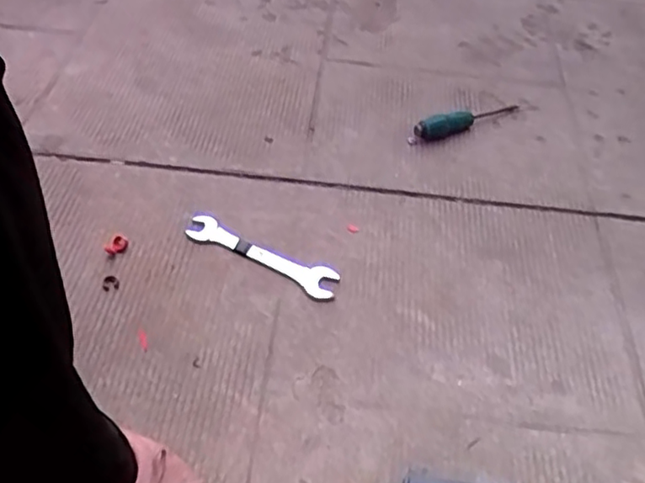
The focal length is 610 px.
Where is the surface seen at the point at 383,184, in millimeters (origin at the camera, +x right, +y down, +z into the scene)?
(83, -77, 824)

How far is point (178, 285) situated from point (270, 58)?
1.524ft

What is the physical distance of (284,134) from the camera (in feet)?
2.818

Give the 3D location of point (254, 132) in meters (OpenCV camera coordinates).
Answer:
(-0.097, -0.156, 0.874)

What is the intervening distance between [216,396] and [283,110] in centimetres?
45.2

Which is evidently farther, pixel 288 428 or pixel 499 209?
pixel 499 209

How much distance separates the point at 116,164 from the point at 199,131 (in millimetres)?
127

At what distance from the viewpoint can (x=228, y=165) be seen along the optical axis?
81.9 cm

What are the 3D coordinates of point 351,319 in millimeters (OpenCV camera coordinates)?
(32, 87, 681)

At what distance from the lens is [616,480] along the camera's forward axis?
0.596m

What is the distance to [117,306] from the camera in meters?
0.674

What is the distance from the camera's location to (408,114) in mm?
893

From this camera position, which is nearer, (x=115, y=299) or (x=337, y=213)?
(x=115, y=299)

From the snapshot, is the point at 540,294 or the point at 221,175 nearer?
the point at 540,294

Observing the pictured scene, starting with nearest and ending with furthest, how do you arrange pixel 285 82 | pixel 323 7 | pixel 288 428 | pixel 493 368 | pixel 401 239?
1. pixel 288 428
2. pixel 493 368
3. pixel 401 239
4. pixel 285 82
5. pixel 323 7

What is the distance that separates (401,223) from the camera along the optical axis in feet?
2.534

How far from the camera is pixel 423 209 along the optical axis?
2.612 feet

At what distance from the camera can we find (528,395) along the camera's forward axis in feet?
2.078

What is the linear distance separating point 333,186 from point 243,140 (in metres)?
0.158

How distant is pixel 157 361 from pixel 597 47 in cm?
95.5

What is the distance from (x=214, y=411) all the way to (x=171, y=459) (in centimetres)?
7.2

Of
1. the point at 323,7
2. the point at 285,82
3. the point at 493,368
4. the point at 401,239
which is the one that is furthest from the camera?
the point at 323,7

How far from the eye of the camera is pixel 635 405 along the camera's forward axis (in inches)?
25.33
